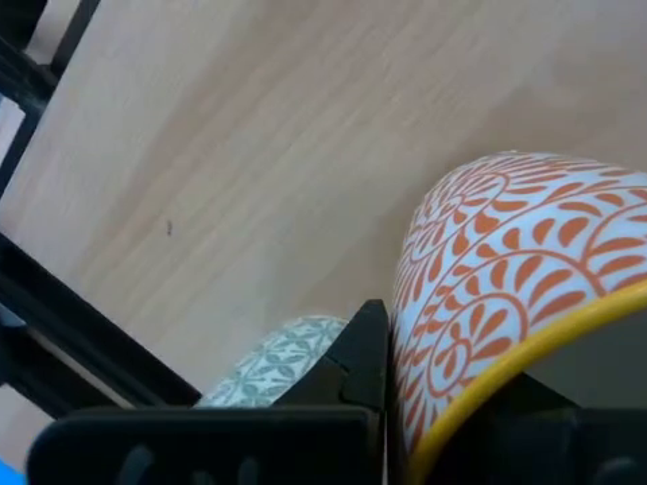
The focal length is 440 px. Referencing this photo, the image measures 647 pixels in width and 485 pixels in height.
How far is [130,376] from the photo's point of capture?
0.26 metres

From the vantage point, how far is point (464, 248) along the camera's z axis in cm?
8.3

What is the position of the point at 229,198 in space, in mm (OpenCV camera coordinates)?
(-35, -17, 172)

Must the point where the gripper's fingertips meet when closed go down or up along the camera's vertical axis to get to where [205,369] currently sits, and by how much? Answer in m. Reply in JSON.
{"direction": "down", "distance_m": 0.039}

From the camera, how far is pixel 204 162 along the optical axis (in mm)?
169

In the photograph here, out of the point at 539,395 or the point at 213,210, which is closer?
the point at 539,395

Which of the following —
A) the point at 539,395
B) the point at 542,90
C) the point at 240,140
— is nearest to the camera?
the point at 539,395

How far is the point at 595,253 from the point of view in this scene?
5.9cm

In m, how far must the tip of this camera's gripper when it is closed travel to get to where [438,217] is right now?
0.03

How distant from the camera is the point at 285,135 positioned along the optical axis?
157mm

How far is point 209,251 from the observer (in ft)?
0.60

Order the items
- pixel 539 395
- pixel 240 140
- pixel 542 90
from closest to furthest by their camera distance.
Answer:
pixel 539 395 < pixel 542 90 < pixel 240 140

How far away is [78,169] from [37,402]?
0.596 ft

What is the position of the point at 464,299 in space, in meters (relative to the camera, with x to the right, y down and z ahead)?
(0.023, 0.009, 0.070)

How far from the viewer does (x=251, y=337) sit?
0.19 metres

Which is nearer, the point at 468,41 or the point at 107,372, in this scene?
the point at 468,41

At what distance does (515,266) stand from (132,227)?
163 mm

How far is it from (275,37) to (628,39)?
10.8 centimetres

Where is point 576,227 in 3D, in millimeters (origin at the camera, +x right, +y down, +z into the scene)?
(40, -2, 66)

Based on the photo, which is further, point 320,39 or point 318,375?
point 320,39

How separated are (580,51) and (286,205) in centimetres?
10.9

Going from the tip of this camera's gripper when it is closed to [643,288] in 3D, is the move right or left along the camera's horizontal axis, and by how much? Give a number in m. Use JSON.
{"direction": "right", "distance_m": 0.018}

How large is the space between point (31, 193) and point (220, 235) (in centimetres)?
8.5

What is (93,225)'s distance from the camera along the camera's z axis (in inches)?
7.60

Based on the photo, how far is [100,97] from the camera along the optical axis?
0.17 m

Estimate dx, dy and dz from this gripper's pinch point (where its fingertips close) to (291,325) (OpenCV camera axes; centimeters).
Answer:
(-3.3, 1.4, 7.1)
